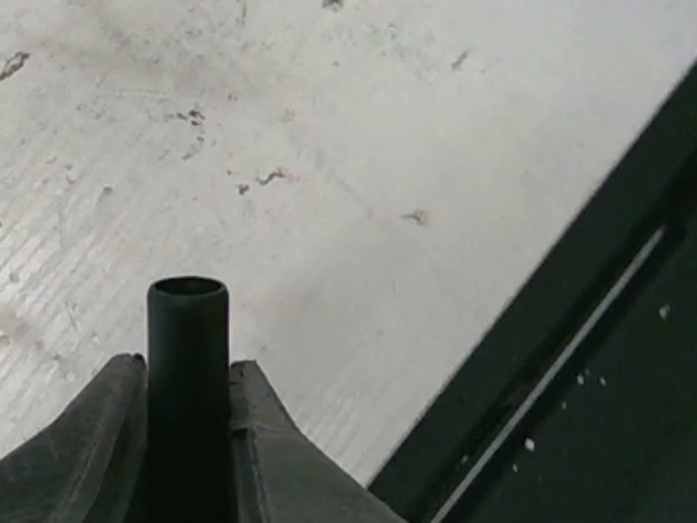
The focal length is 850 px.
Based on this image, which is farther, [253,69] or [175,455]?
[253,69]

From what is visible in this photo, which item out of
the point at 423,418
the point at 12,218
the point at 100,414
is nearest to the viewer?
the point at 100,414

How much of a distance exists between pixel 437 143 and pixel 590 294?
0.06 m

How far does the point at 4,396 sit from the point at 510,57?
7.03 inches

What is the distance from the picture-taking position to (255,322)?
24.2 cm

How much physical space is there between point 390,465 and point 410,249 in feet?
0.21

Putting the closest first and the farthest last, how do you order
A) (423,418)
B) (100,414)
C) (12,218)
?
1. (100,414)
2. (12,218)
3. (423,418)

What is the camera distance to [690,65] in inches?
10.91

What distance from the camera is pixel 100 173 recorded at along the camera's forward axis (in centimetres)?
23.6

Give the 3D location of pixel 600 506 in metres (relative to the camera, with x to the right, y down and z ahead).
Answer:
(0.072, 0.072, 0.260)

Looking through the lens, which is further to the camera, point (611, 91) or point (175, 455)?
point (611, 91)

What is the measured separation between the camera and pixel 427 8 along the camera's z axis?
26.1 centimetres

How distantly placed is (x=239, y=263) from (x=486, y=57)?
0.10m

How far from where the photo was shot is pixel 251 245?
0.800 feet

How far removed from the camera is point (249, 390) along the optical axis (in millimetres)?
121

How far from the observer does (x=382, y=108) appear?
0.26 meters

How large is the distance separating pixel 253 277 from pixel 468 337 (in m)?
0.07

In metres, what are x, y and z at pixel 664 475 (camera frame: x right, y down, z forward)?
(0.092, 0.063, 0.264)

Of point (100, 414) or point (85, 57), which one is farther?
point (85, 57)

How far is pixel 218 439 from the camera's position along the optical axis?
0.11 meters

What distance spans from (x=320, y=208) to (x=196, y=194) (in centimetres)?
3.6

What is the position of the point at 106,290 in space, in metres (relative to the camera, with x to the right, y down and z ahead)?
(-0.069, 0.008, 0.234)

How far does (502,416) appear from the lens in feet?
0.85
